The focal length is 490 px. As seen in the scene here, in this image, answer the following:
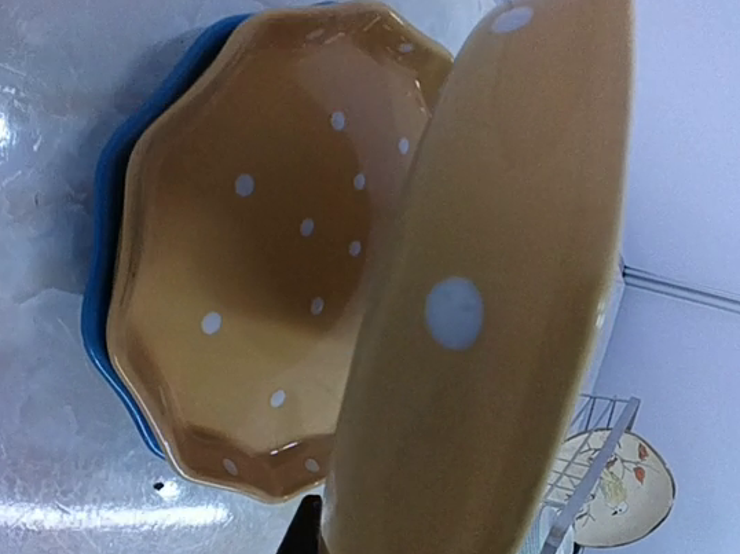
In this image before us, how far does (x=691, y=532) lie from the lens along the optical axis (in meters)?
0.70

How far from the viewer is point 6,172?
11.2cm

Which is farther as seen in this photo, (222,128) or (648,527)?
(648,527)

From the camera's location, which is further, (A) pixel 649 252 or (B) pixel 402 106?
(A) pixel 649 252

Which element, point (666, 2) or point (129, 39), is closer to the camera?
point (129, 39)

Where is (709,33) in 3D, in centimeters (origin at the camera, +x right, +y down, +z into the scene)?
(24.3, -17.3, 25.7)

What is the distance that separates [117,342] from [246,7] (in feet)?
0.42

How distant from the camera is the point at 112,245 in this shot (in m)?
0.12

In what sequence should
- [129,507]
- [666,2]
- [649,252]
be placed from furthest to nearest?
[649,252] > [666,2] > [129,507]

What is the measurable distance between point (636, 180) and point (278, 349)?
0.53m

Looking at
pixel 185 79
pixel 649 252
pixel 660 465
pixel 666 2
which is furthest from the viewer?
pixel 649 252

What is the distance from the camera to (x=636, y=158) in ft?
1.59

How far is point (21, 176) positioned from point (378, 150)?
132mm

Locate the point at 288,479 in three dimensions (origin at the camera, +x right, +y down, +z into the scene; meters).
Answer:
(-0.033, 0.081, 0.183)

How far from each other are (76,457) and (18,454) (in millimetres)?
23

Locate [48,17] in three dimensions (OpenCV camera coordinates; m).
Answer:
(-0.096, -0.078, 0.108)

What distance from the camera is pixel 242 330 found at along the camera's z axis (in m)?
0.16

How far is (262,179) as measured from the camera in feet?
0.50

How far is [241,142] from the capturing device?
0.14 meters

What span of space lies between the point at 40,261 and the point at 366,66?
0.435 ft

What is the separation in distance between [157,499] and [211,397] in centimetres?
6.7

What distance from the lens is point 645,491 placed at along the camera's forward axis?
0.53 m

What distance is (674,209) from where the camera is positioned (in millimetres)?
557
